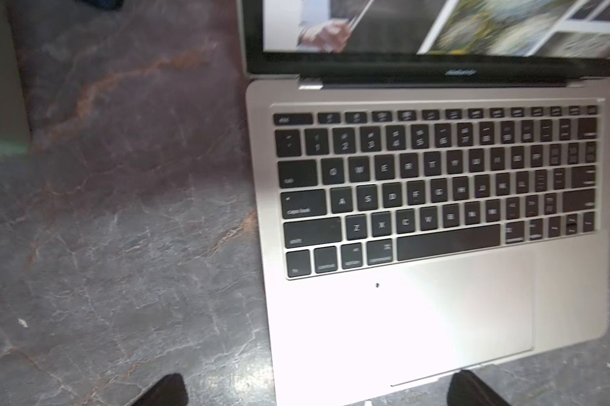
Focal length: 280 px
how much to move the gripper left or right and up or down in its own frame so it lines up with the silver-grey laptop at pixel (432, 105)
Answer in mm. Move 83 mm right and 72 mm up.
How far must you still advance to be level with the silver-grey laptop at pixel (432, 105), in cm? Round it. Still 15 cm.
